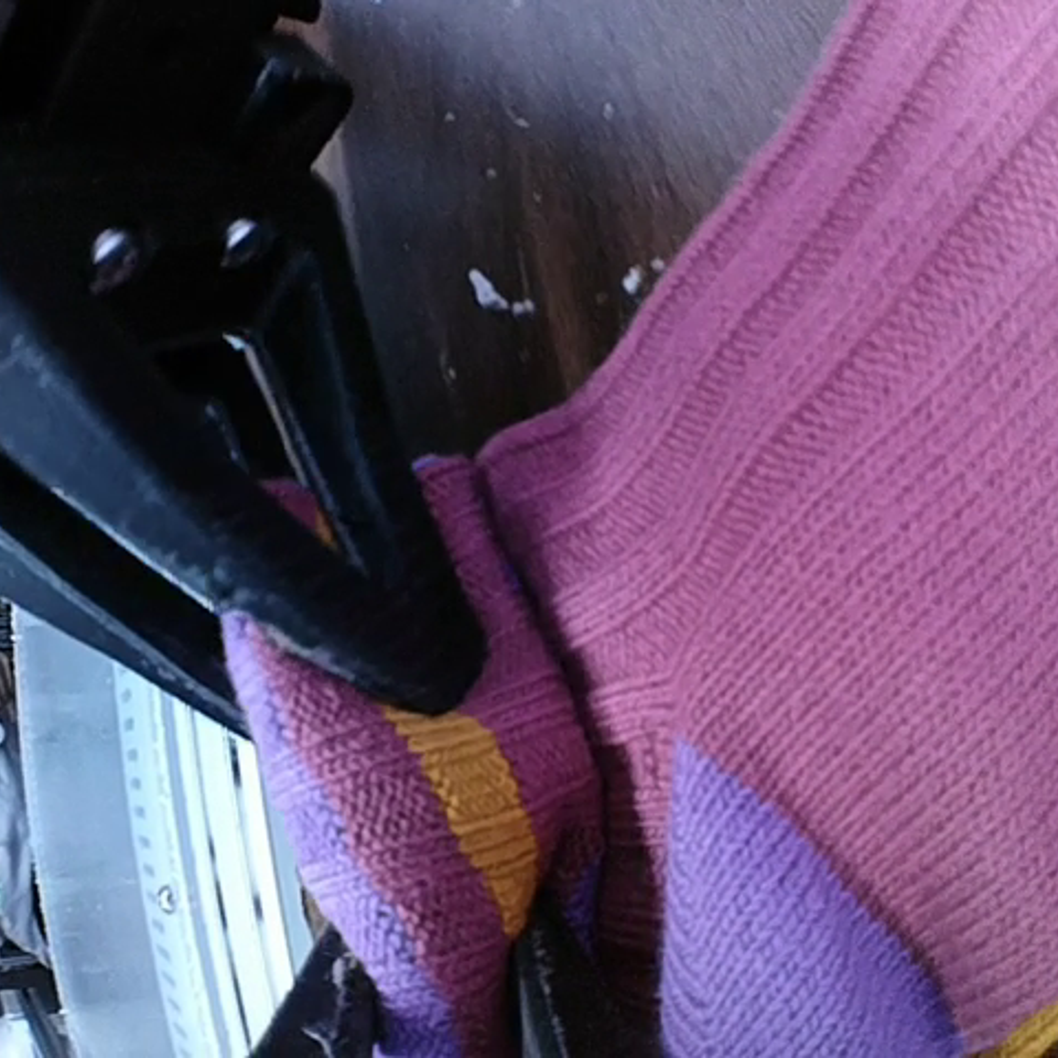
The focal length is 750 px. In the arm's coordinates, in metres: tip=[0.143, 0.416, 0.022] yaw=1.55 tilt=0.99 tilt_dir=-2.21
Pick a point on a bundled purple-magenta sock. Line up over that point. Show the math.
Bundled purple-magenta sock: pixel (814, 541)
Where the gripper would land: (446, 926)
Gap right in the picture ≈ 0.048 m
Gap up in the picture ≈ 0.049 m
Picture right, in the arm's axes = (cos(yaw), sin(yaw)) = (cos(1.55), sin(1.55)) = (0.021, 1.000)
Picture up, in the arm's axes = (-sin(yaw), cos(yaw)) = (-1.000, 0.021)
Move = gap right * picture right + gap up * picture up = 0.048 * (0.021, 1.000) + 0.049 * (-1.000, 0.021) = (-0.048, 0.049) m
Target = tip + move = (0.143, 0.416) + (-0.048, 0.049) = (0.095, 0.465) m
Length of the move = sqrt((-0.048)^2 + 0.049^2) = 0.069 m
Lined up before the move (within 0.02 m)? 0.069 >= 0.02, so no
